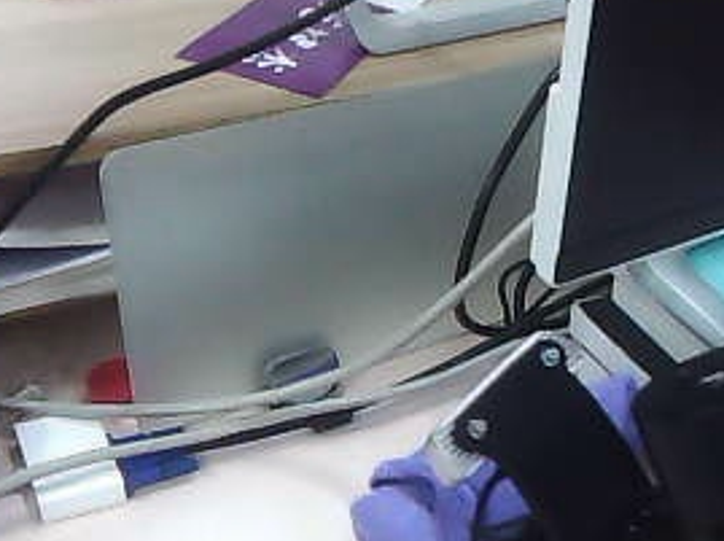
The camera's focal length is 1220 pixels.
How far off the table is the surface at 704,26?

26.8 cm

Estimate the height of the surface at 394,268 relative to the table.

6.4 cm

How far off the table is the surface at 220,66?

13.7 cm

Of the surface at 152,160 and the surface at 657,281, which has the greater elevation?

the surface at 152,160

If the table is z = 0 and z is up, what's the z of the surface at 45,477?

1.6 cm

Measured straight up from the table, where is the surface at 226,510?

0.0 cm

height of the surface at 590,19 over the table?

27.9 cm

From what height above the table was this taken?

44.0 cm

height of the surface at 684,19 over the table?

27.3 cm

